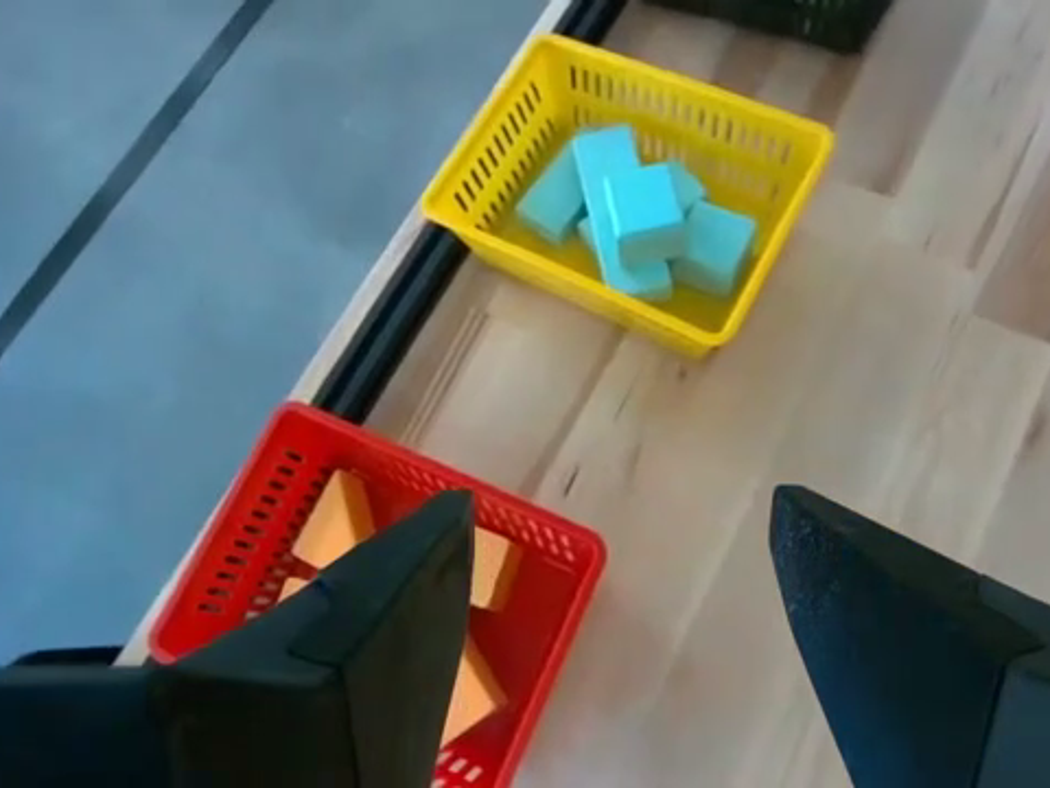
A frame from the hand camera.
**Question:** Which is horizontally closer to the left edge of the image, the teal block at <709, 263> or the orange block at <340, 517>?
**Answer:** The orange block

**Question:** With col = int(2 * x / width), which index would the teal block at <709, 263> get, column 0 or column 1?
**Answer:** Column 1

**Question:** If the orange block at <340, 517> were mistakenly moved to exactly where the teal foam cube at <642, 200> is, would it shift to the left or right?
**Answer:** Right

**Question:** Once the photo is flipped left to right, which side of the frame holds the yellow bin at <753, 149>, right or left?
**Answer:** Left

